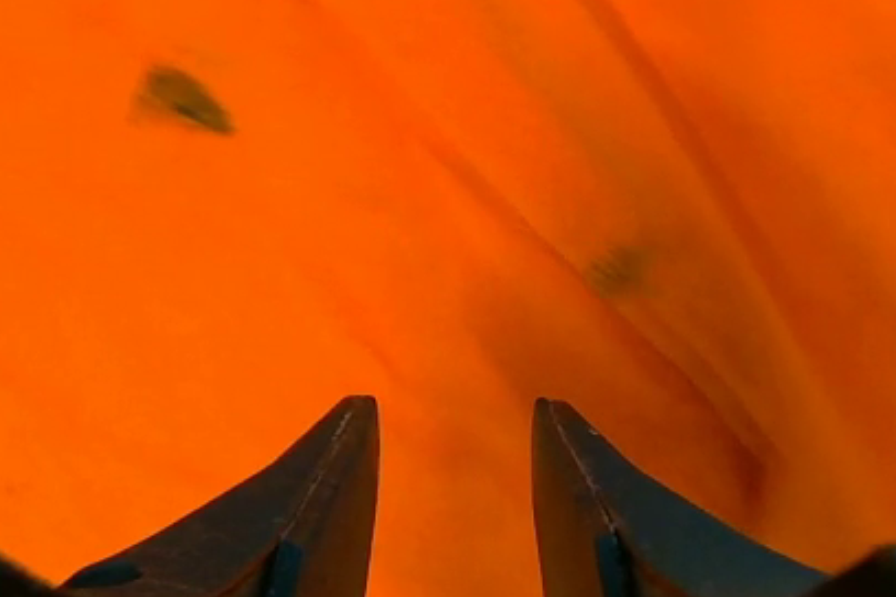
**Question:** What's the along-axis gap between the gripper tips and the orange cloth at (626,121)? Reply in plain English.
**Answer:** 0.056 meters along the approach axis.

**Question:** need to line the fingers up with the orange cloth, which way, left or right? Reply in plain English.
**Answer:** Easy: right.

